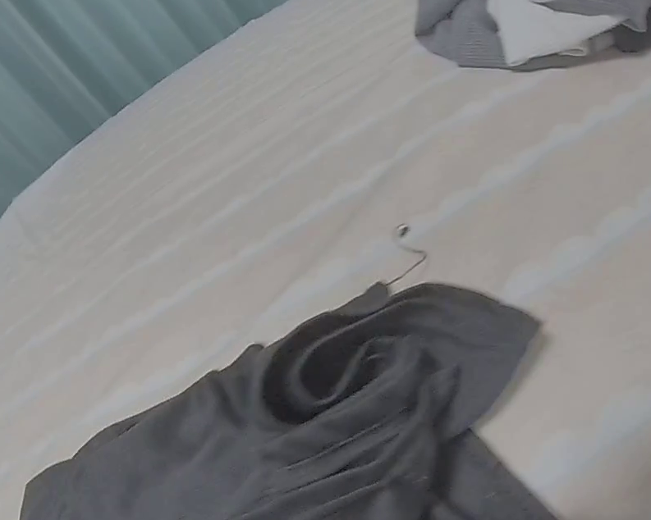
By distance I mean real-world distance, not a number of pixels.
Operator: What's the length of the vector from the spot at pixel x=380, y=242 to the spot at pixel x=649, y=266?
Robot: Roughly 146 millimetres in a straight line.
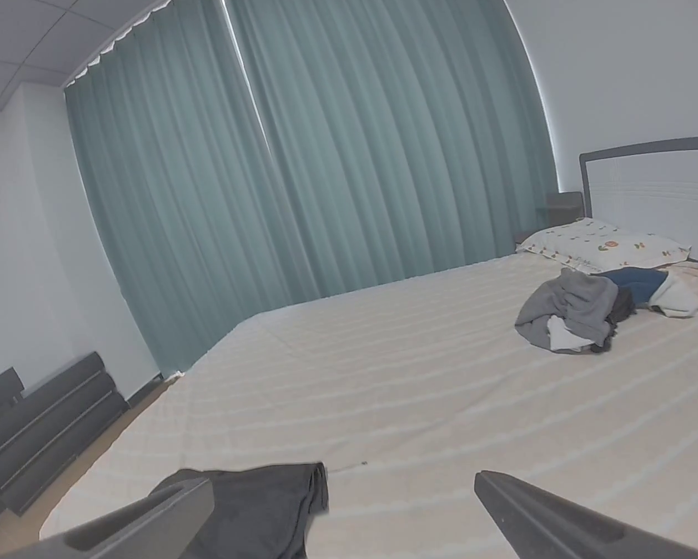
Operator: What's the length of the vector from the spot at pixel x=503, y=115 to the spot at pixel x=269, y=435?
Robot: Roughly 1983 millimetres in a straight line.
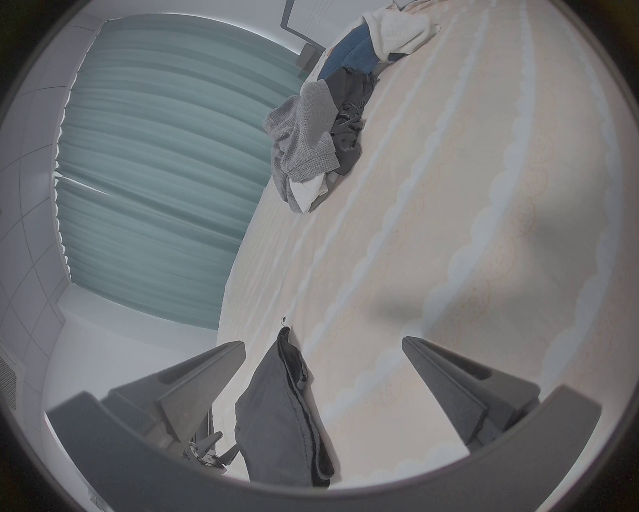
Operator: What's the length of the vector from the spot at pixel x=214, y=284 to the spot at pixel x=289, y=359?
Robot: Roughly 2039 millimetres in a straight line.
